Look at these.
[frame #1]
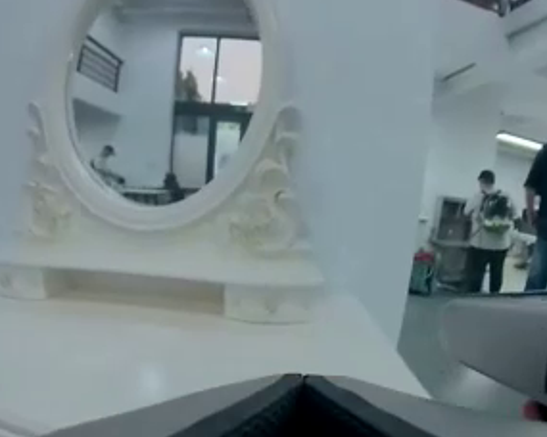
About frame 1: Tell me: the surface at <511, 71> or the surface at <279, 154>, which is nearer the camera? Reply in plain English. Of the surface at <511, 71> and the surface at <279, 154>, the one in front from the camera's view is the surface at <279, 154>.
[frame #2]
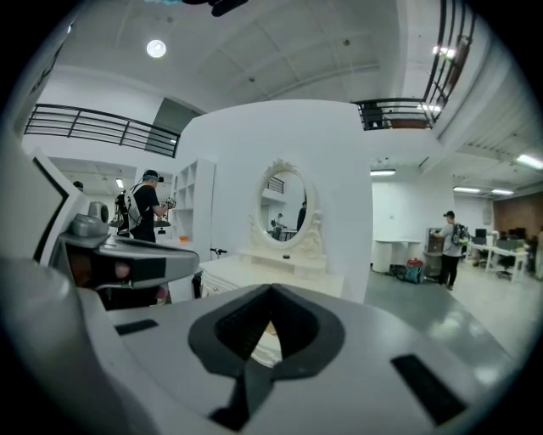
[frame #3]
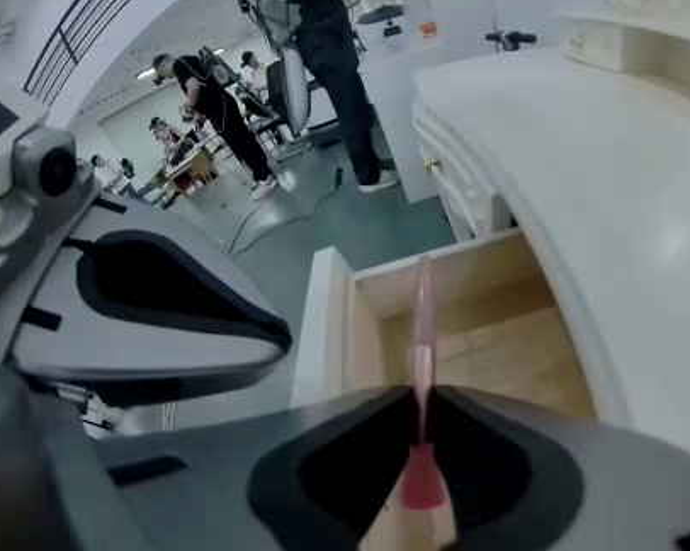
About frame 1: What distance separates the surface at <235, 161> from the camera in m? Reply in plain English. The surface at <235, 161> sits 0.582 metres from the camera.
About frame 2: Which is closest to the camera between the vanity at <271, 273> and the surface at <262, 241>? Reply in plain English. Comparing how far the vanity at <271, 273> and the surface at <262, 241> are from the camera, the nearer is the vanity at <271, 273>.
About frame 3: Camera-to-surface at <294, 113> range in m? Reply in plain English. Looking through the camera, the surface at <294, 113> is about 1.153 metres away.
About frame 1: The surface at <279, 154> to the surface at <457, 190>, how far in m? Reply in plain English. The vector from the surface at <279, 154> to the surface at <457, 190> has a length of 3.270 metres.
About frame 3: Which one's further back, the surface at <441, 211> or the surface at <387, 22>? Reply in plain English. Of the pair the surface at <441, 211> and the surface at <387, 22>, the one farther out is the surface at <387, 22>.
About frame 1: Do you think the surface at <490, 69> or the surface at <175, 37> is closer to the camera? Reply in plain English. Between the surface at <490, 69> and the surface at <175, 37>, the lens is nearest to the surface at <175, 37>.
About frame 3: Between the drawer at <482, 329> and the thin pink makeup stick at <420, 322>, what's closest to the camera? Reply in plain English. Of the thin pink makeup stick at <420, 322> and the drawer at <482, 329>, the one nearer the lens is the thin pink makeup stick.
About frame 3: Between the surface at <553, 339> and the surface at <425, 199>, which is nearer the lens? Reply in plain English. Looking at the surface at <425, 199> and the surface at <553, 339>, the camera sits closer to the surface at <553, 339>.
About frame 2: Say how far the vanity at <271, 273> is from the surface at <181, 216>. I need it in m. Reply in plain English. Going straight from the vanity at <271, 273> to the surface at <181, 216> covers 1.670 metres.
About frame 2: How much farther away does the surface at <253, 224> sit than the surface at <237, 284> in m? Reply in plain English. The surface at <253, 224> is farther from the camera than the surface at <237, 284> by 0.429 metres.
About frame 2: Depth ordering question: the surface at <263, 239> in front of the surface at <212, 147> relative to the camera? yep
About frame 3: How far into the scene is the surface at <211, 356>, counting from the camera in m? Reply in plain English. From the lens, the surface at <211, 356> is about 0.095 metres away.
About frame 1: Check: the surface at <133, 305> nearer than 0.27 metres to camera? nope
